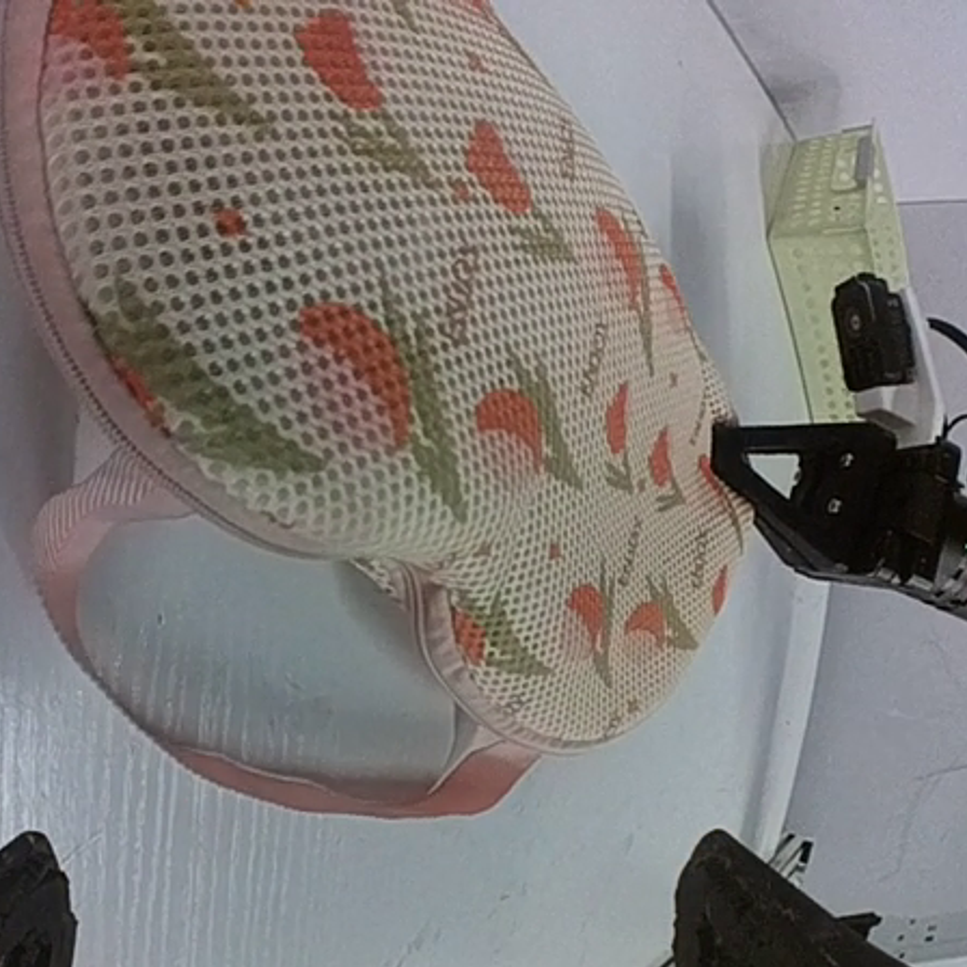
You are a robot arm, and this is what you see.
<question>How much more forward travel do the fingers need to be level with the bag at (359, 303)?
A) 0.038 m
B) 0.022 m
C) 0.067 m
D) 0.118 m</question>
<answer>C</answer>
